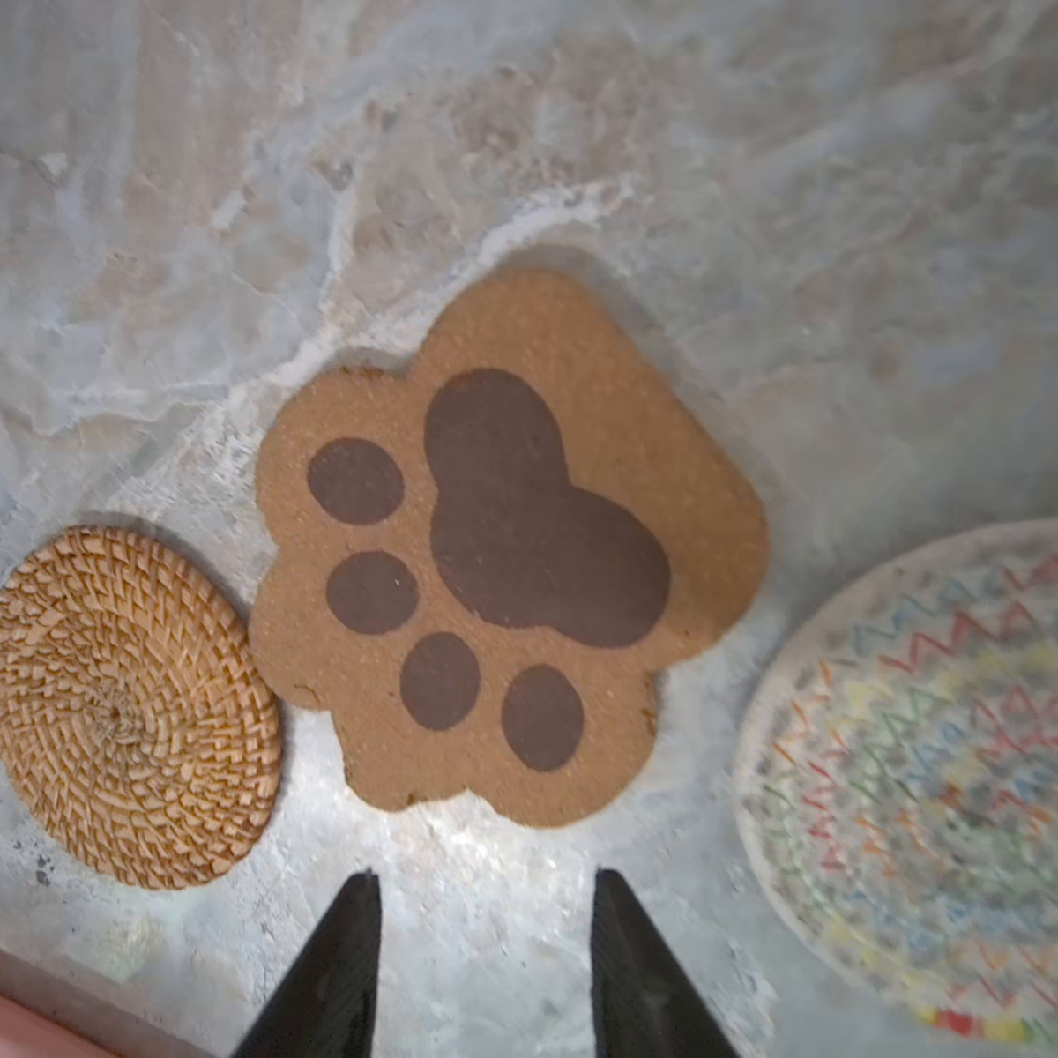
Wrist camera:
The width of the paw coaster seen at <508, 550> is 4.6in.
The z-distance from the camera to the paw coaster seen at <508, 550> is 5.7in.
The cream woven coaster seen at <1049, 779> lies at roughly 4.9in from the camera.
